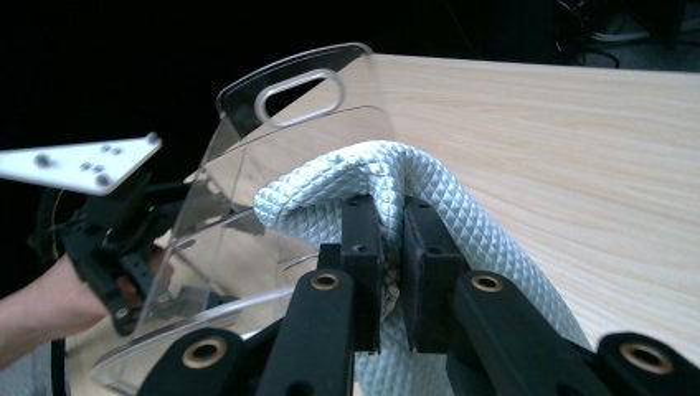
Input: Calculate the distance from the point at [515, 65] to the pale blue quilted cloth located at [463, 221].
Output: About 45.5 cm.
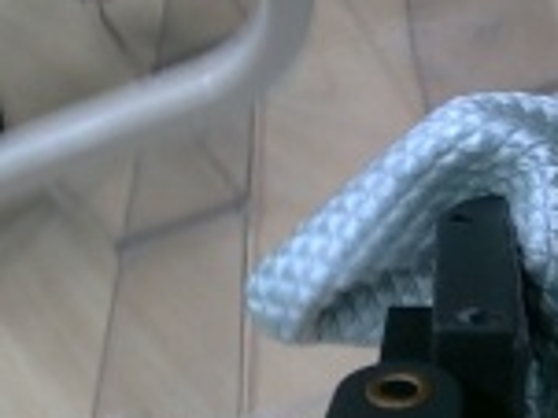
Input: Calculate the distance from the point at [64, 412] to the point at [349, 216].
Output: About 14.6 cm.
